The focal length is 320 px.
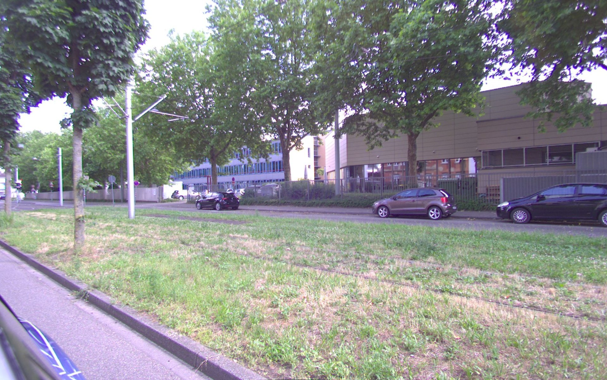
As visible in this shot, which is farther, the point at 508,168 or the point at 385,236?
the point at 508,168

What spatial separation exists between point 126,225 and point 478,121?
66.5 feet

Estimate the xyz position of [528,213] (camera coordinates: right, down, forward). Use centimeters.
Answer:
(859, 88, 1177)

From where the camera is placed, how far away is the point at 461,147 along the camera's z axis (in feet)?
79.6

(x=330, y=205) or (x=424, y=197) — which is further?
(x=330, y=205)

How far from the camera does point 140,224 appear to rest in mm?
13917

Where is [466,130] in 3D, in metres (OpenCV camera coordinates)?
(12.73, -4.33, 24.00)

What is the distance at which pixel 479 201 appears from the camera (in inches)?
661

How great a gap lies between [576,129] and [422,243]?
15651 millimetres

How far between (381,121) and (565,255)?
18994mm

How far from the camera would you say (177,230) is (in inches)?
454

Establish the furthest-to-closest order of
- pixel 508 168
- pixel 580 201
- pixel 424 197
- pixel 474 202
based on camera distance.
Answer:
pixel 508 168
pixel 474 202
pixel 424 197
pixel 580 201

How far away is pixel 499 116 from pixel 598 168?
981 centimetres

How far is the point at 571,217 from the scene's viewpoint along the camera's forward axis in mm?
10995

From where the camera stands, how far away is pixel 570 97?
37.5 feet

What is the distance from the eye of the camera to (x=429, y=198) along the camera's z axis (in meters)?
14.2

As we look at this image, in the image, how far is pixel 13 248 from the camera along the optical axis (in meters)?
8.75

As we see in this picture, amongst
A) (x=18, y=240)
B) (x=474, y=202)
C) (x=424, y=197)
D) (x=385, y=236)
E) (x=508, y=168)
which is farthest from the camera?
(x=508, y=168)

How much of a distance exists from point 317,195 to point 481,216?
1246cm

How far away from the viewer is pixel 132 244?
27.0ft

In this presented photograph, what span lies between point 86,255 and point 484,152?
81.9ft

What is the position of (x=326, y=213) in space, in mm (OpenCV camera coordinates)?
(1743, 1492, 19990)

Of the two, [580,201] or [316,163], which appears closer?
[580,201]
